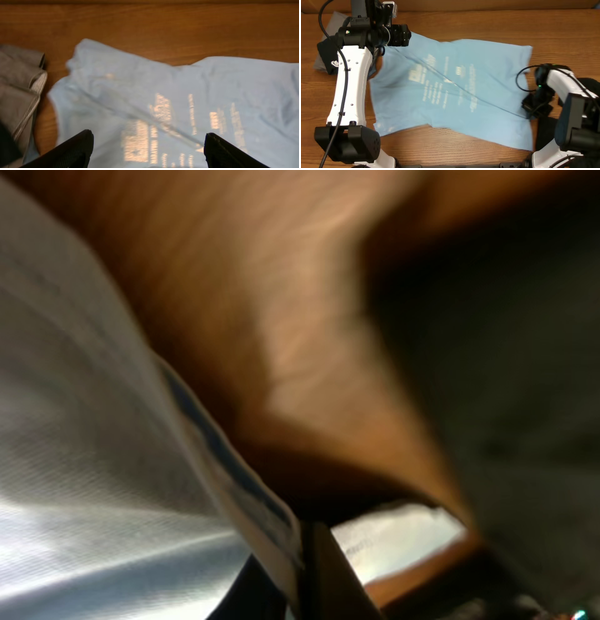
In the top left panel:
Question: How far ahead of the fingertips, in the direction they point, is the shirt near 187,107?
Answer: The shirt near 187,107 is 24 cm ahead.

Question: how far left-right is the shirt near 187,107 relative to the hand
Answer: Something like 9 cm to the right.

